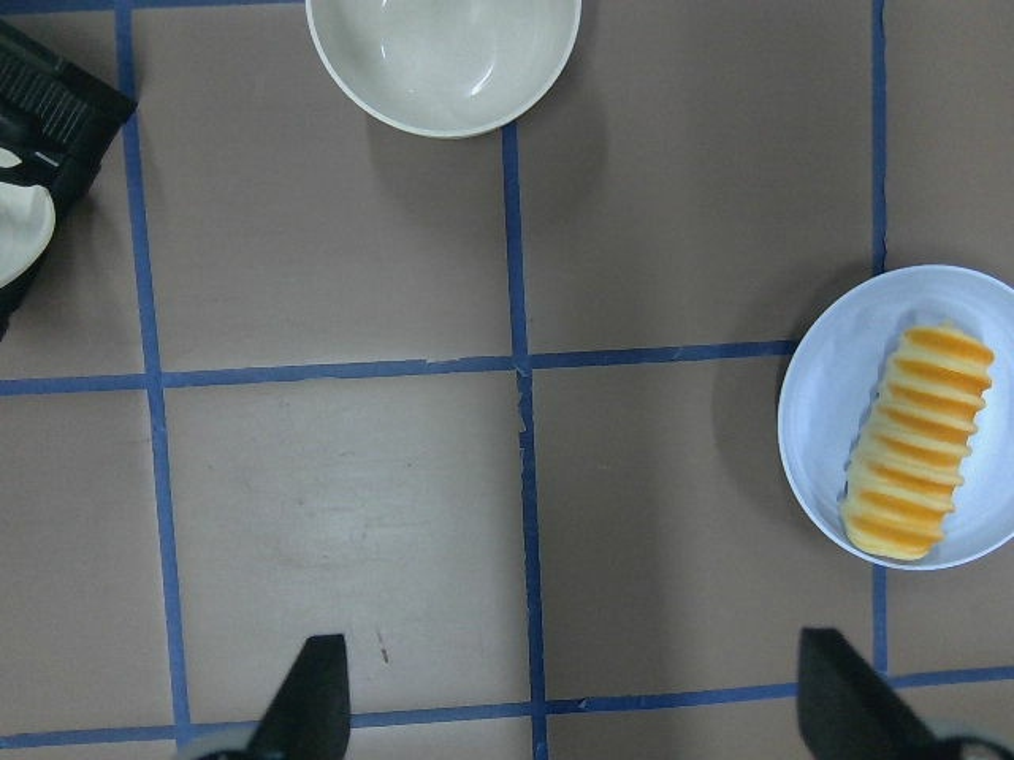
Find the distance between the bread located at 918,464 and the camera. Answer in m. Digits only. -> 0.468
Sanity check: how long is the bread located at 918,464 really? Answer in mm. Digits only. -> 157
